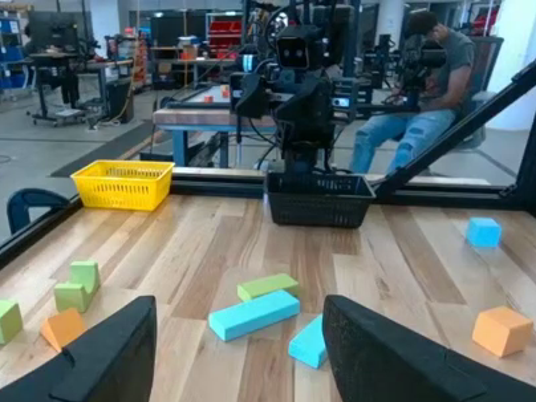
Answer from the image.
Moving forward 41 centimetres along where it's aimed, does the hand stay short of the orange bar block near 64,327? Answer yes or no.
no

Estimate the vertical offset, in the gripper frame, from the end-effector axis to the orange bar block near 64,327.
down 15.0 centimetres

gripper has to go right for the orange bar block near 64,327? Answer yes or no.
no

